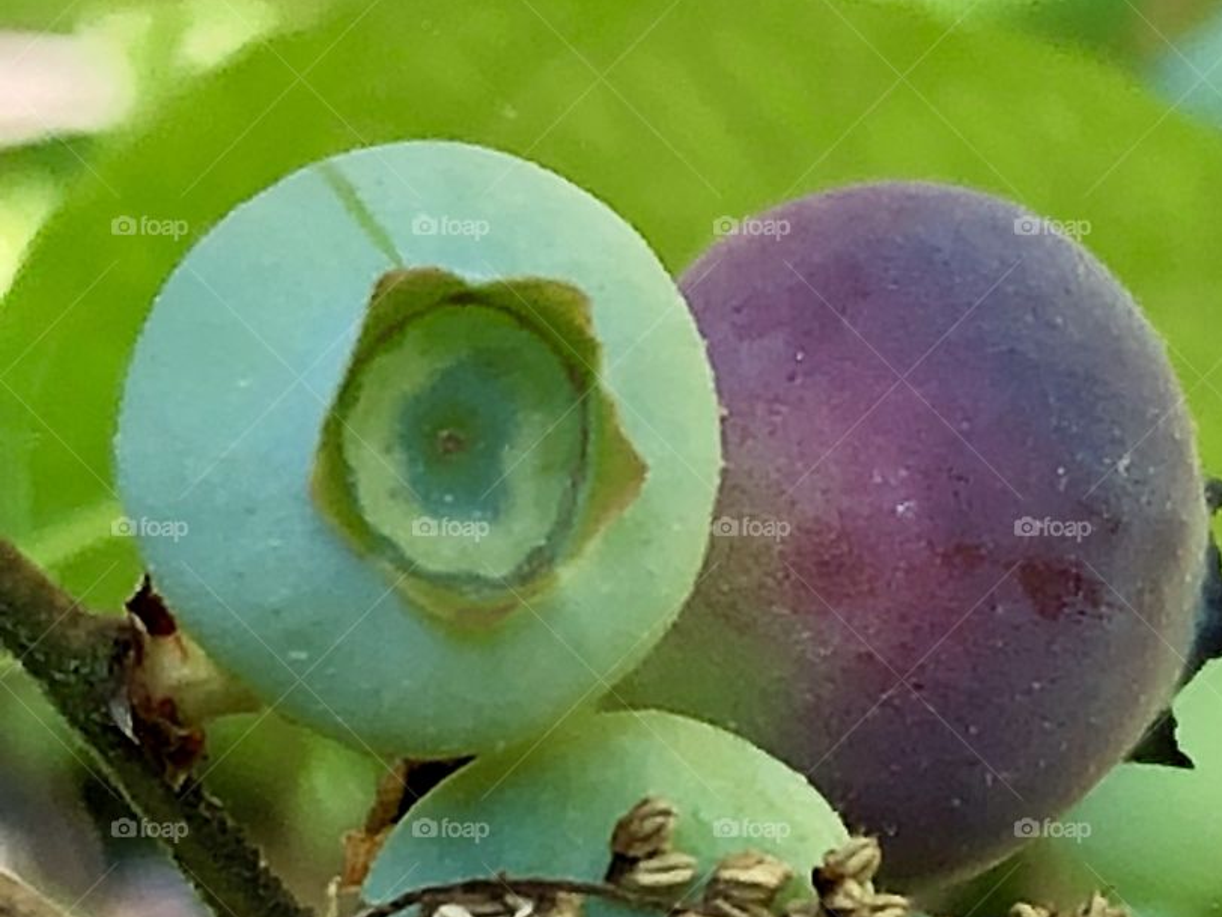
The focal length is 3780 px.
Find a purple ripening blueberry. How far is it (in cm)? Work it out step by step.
Position in the image: (944, 518)
Opposite edges: (887, 188), (997, 859)
Apparent size = sqrt((997 - 887)^2 + (859 - 188)^2) = 680 px
True size: about 1.4 cm
Distance = focal length * true size / apparent size = 3780 * 1.4 / 680 = 7.8 cm
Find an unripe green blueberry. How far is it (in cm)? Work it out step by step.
Position in the image: (419, 449)
Opposite edges: (343, 154), (500, 749)
Apparent size = sqrt((500 - 343)^2 + (749 - 154)^2) = 615 px
True size: about 1.1 cm
Distance = focal length * true size / apparent size = 3780 * 1.1 / 615 = 6.8 cm
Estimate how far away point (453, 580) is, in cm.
6.5
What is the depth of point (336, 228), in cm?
6.5
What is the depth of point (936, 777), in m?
0.078
